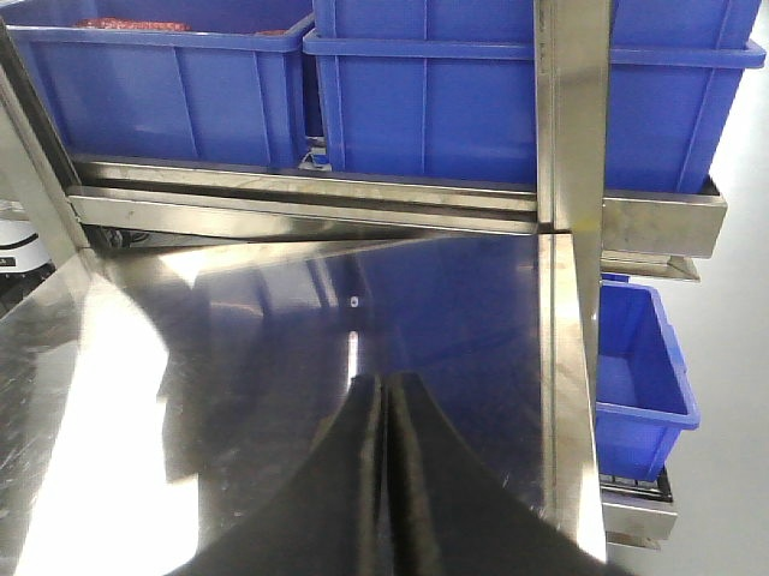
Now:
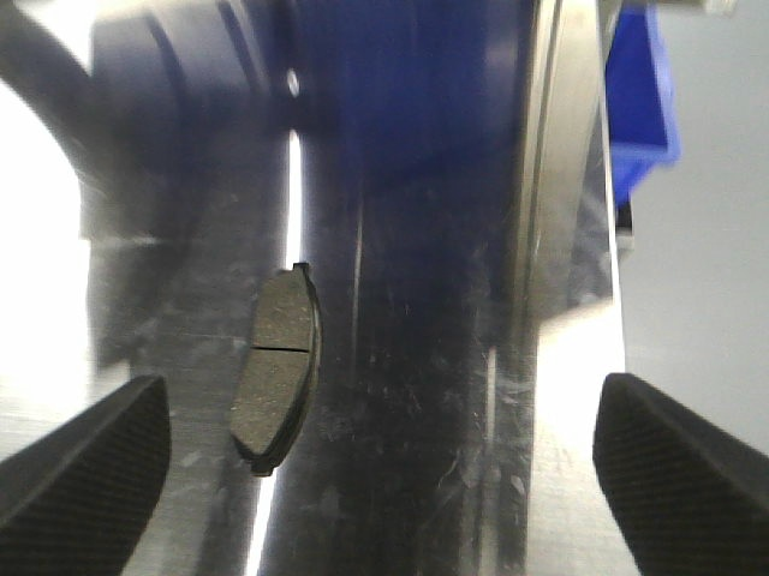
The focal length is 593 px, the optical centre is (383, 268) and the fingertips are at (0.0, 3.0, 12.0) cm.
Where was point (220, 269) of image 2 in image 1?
[287, 417]
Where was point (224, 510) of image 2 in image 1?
out of view
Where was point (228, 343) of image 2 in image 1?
[292, 466]
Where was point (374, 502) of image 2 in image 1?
out of view
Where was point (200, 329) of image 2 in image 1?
[267, 456]
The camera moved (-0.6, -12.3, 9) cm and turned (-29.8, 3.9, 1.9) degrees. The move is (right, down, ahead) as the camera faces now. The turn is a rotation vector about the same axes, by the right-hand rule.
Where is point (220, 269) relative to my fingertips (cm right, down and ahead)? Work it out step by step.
In image 1: (287, 417)
Lens distortion: small
With the camera's turn undone = (287, 417) rotated by (29.8, -3.9, -1.9) degrees = (243, 105)
Shift in y = 105 - 269 = -164 px
Pixels from centre = 105 - 268 = -163 px
Depth = (focal length * move down - pixels from centre * move ahead) / shift = (593 * (-12.3) - (-163) * 9) / (-164) = (-7293.9 - (-1467)) / (-164) = -5826.9 / (-164) = 35.5 cm
Right of the camera = (x - centre x) * depth / focal length = (220 - 383) * 35.5 / 593 = -9.8 cm
Down from the camera = (y - centre y) * depth / focal length = (269 - 268) * 35.5 / 593 = 0.1 cm
Offset = (right, down, depth) - fingertips = (-9.8, 0.1, 35.5) - (0.0, 3.0, 12.0) = (-9.8, -2.9, 23.5) cm
Between the fingers? no
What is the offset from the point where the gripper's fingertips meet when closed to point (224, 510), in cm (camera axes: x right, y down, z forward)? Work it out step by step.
In image 1: out of view, so can't triangulate
Depth by eye ≈ 29.1 cm
Right of the camera = (x - centre x) * depth / focal length = (224 - 383) * 29.1 / 593 = -7.8 cm
Down from the camera = (y - centre y) * depth / focal length = (510 - 268) * 29.1 / 593 = 11.9 cm
Offset = (right, down, depth) - fingertips = (-7.8, 11.9, 29.1) - (0.0, 3.0, 12.0) = (-7.8, 8.9, 17.1) cm
Between the fingers? no
